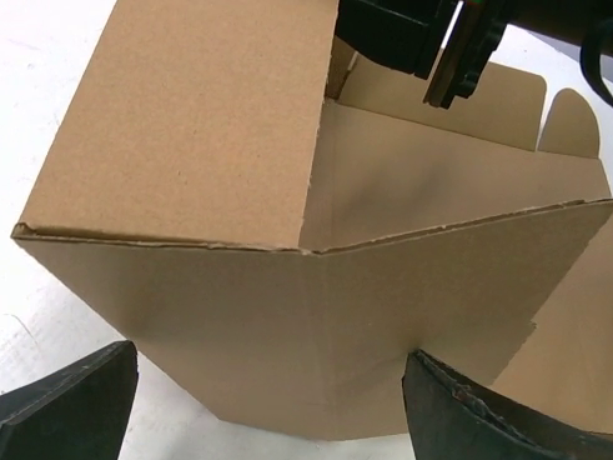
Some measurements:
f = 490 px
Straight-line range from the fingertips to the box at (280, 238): 5.4 cm.
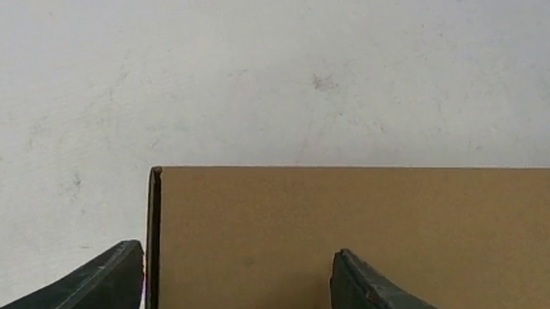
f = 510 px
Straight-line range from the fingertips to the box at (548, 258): 10.6 cm.
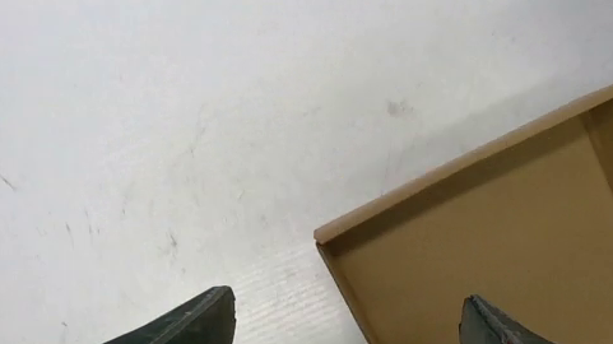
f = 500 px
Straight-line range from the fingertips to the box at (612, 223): 26.6 cm.
